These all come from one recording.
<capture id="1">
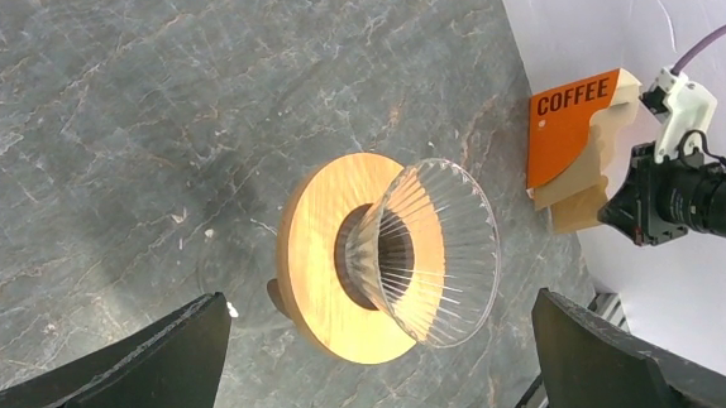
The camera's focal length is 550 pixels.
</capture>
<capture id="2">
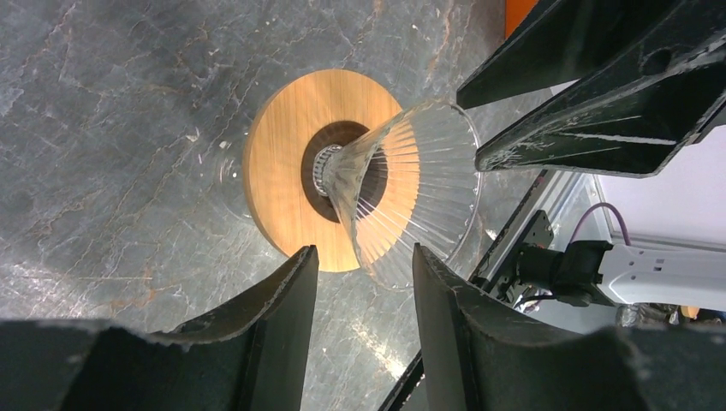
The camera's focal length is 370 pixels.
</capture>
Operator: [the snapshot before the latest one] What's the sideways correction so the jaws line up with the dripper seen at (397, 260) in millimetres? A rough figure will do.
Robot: The lateral move that lines the hand up with the dripper seen at (397, 260) is 9 millimetres to the right.
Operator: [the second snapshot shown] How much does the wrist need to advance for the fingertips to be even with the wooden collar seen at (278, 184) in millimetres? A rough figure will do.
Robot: Depth-wise, along the approach, the wooden collar seen at (278, 184) lies in front of the fingers by 53 millimetres.
